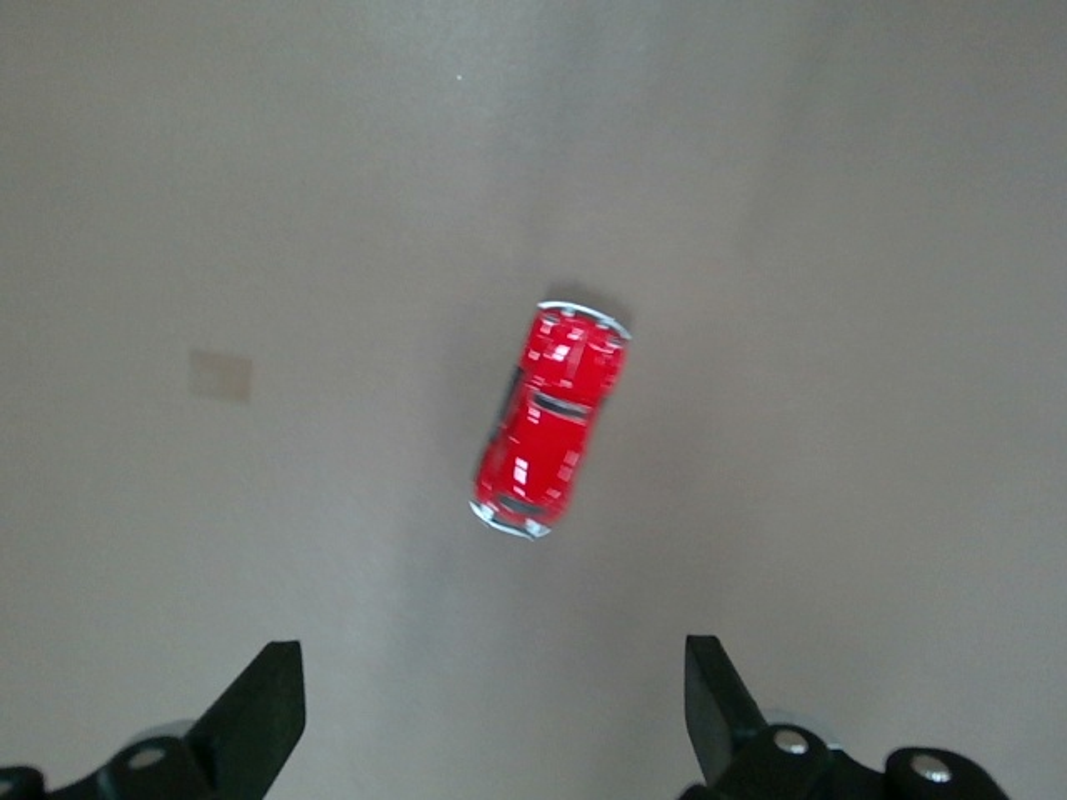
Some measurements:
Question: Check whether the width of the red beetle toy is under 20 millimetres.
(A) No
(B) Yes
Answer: A

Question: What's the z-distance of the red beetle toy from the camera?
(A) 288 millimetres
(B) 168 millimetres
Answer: A

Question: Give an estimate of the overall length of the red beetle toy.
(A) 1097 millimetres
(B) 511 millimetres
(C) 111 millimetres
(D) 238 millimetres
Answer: C

